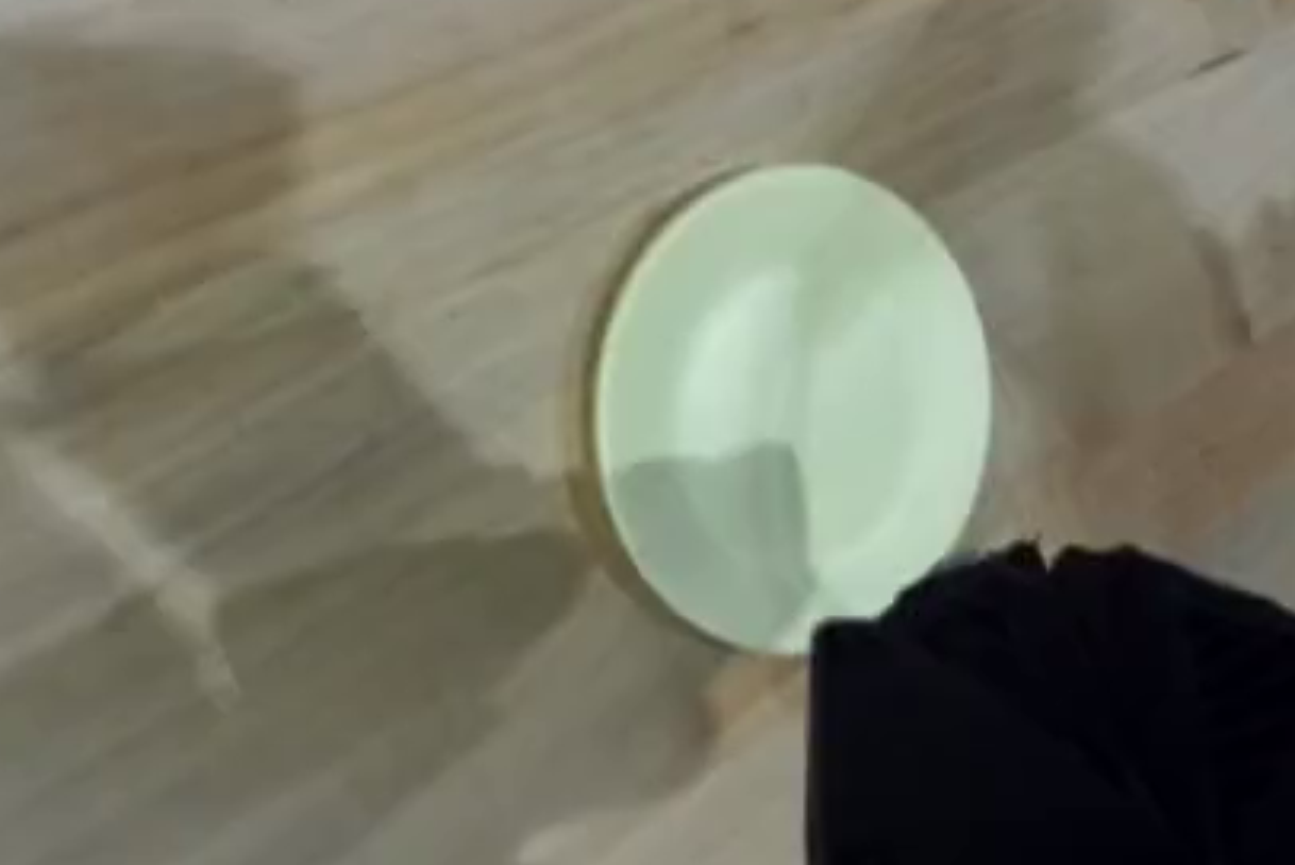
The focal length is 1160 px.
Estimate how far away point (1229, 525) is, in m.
0.392
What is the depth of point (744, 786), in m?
0.286
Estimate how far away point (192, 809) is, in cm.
21.4
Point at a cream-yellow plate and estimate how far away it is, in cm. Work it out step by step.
Location: (795, 362)
Opposite edges: (792, 167), (792, 652)
Apparent size = 652 - 167 = 485 px
True size ~ 11.4 cm
Distance from the camera = focal length * true size / apparent size = 1160 * 11.4 / 485 = 27.3 cm
